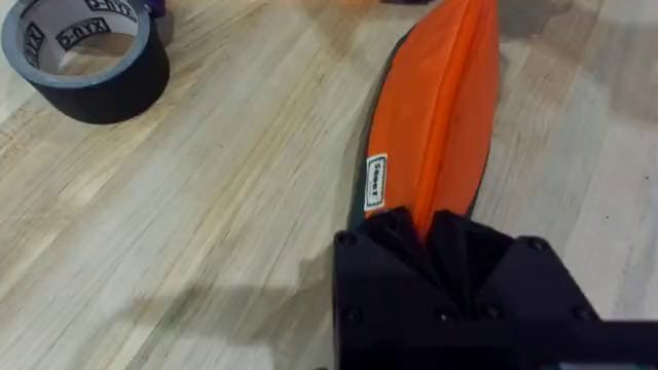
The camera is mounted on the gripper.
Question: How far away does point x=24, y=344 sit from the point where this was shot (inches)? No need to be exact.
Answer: It's about 9 in away.

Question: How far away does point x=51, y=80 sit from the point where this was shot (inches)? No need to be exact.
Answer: It's about 9 in away.

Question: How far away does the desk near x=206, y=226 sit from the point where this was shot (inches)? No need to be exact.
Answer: It's about 11 in away.

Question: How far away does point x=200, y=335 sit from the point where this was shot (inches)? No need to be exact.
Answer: It's about 10 in away.

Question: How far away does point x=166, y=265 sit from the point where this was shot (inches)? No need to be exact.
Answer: It's about 10 in away.

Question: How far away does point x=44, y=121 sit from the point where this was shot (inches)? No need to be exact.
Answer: It's about 11 in away.

